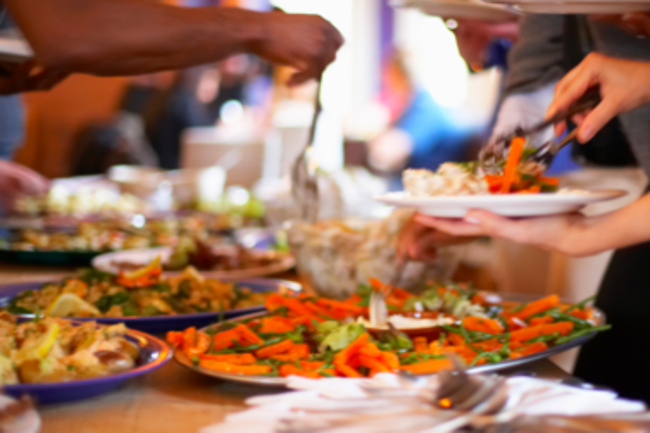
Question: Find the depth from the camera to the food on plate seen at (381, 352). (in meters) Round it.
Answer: 1.12 meters

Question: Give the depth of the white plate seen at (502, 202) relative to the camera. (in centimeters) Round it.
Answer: 117 centimeters

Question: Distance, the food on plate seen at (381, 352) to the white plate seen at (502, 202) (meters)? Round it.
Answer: 0.20 meters

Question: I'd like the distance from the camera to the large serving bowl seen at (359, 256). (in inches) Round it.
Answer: 60 inches

